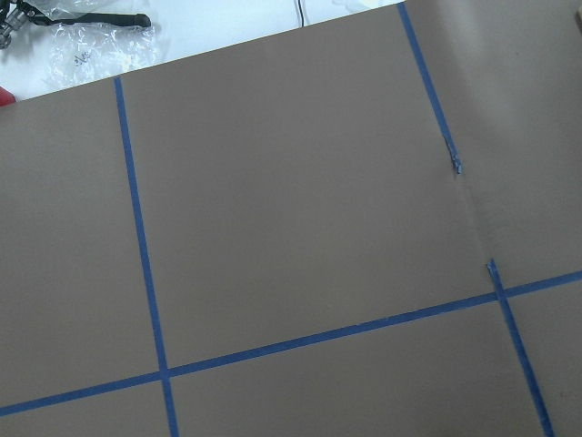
**The spot at pixel <283, 234> — depth (millimeters)? A rough figure will do. Number only.**
518

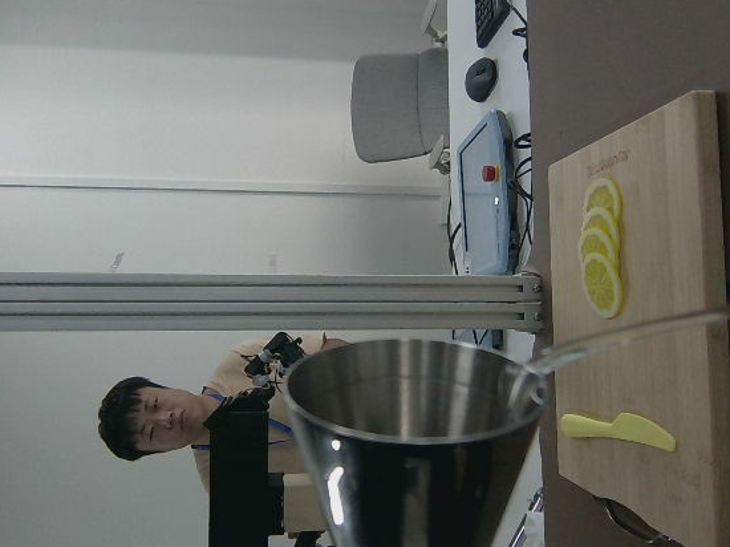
**The spot at pixel <378, 302> — depth (millimeters)? A rough figure will do. Number only.**
691

